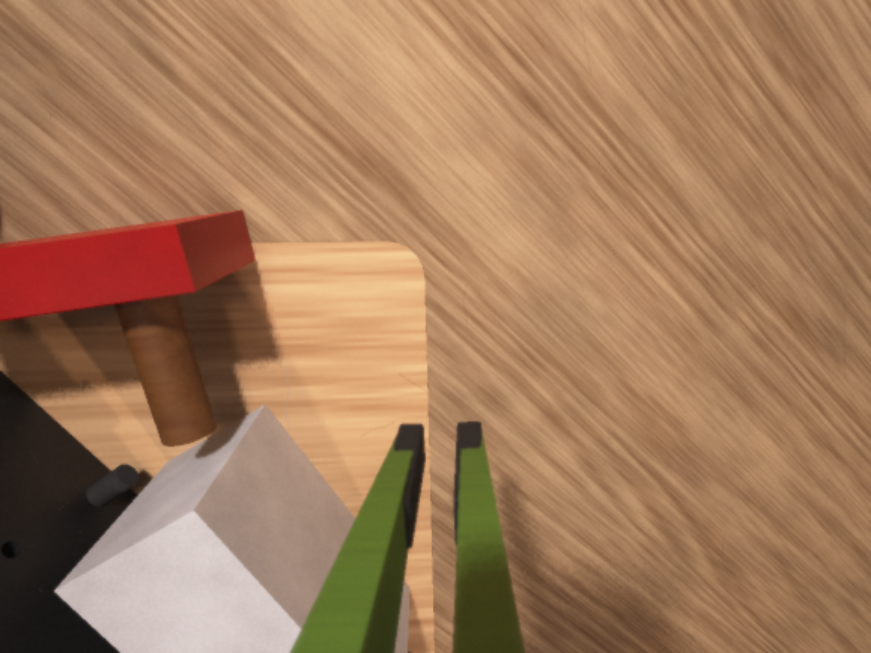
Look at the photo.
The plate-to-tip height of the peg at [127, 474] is 1.6 cm.
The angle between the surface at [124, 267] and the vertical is 90°.
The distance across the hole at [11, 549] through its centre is 0.6 cm.
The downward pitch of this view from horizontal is 74°.
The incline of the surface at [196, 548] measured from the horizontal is 0°.
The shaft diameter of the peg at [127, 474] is 1.0 cm.
